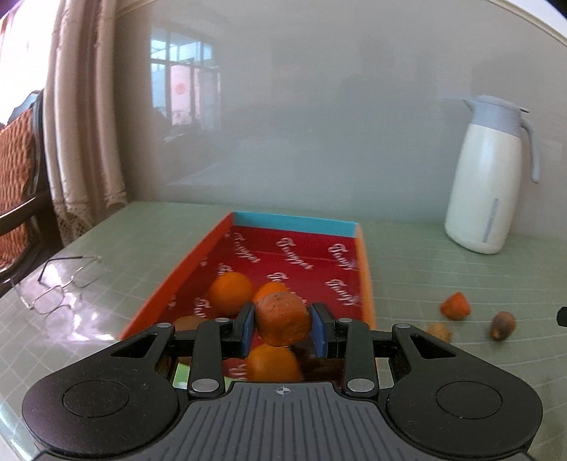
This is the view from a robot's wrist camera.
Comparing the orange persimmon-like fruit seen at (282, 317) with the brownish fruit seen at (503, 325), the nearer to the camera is the orange persimmon-like fruit.
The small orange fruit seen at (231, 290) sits twenty-four centimetres from the camera.
